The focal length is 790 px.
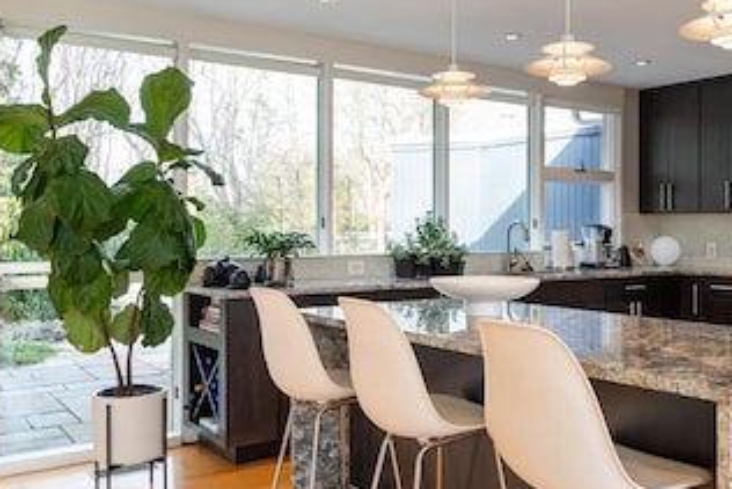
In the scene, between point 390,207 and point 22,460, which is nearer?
point 22,460

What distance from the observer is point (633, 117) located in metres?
6.92

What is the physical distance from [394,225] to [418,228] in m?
0.21

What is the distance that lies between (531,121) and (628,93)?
118 centimetres

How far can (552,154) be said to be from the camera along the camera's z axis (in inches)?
257

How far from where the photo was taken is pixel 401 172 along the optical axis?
572 centimetres

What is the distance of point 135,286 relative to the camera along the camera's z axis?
15.1 feet

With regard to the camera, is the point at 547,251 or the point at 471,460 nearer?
the point at 471,460

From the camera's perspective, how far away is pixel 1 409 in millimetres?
4298

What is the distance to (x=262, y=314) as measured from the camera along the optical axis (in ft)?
9.60

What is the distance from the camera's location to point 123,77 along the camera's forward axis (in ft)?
15.2

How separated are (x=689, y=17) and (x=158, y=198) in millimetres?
3153

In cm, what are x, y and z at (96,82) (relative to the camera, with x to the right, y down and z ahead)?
(-151, -91, 458)

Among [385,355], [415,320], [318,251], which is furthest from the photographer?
[318,251]

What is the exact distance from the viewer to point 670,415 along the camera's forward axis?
79.4 inches

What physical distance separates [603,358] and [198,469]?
9.35 ft

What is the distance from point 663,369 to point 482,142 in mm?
4503

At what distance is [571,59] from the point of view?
8.69 ft

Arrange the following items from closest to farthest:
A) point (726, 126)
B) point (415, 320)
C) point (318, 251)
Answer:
point (415, 320)
point (318, 251)
point (726, 126)

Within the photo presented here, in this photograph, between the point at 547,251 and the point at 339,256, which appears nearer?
the point at 339,256

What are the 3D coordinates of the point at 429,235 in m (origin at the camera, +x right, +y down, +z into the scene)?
(0.45, -0.06, 5.48)

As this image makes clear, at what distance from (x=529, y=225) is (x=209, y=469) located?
3274 mm

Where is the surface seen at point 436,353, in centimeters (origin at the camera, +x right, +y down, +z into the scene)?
(27, 40, 293)
